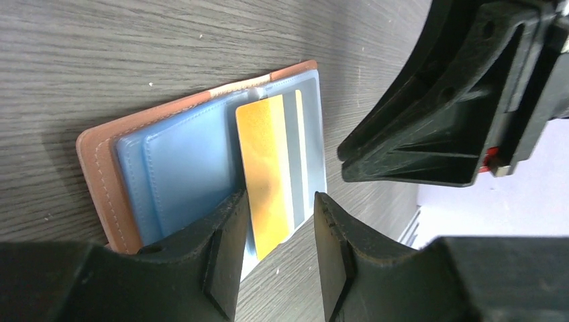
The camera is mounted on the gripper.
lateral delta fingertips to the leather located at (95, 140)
0.058 m left
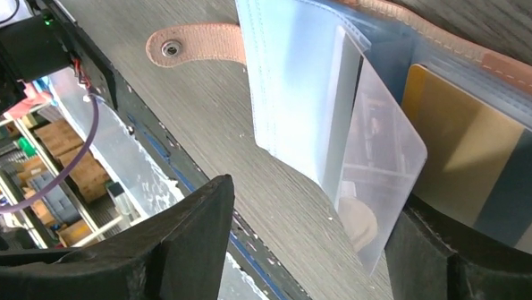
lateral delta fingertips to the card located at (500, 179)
0.051 m right
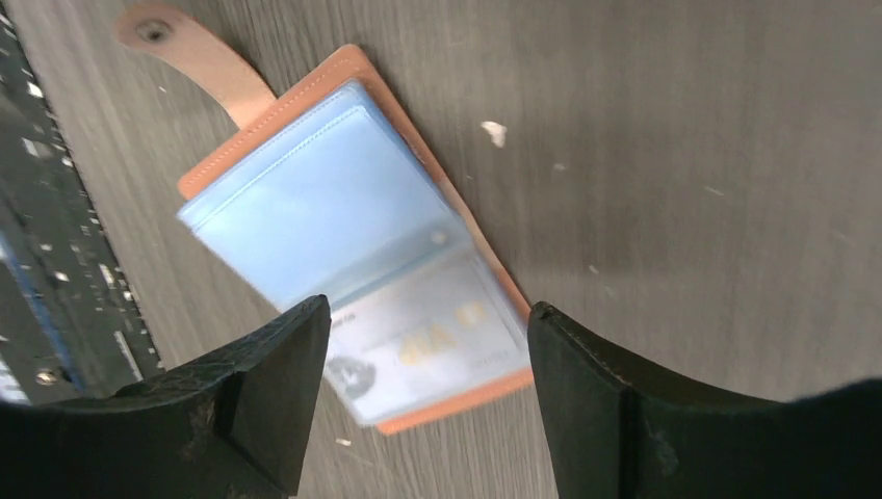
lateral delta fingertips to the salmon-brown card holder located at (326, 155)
0.036 m left
